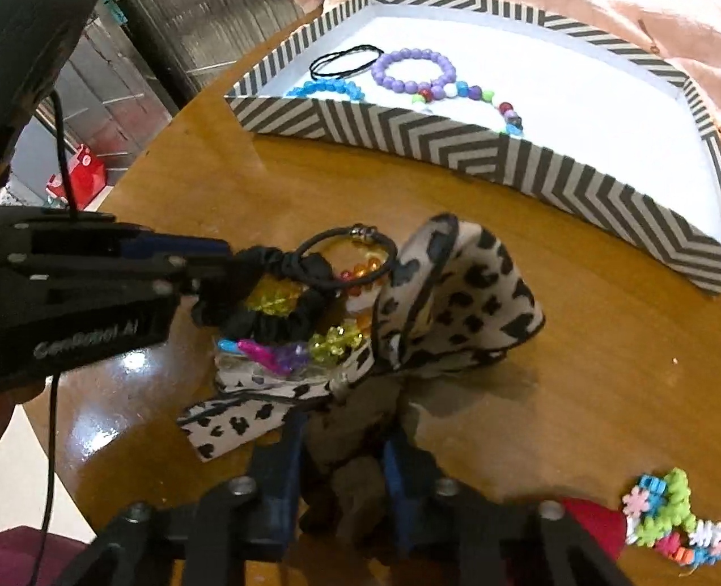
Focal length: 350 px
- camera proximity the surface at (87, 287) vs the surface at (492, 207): the surface at (87, 287)
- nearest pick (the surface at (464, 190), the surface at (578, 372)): the surface at (578, 372)
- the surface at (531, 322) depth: 9.4 cm
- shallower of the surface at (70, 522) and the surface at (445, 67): the surface at (70, 522)
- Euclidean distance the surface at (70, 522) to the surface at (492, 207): 30.7 cm
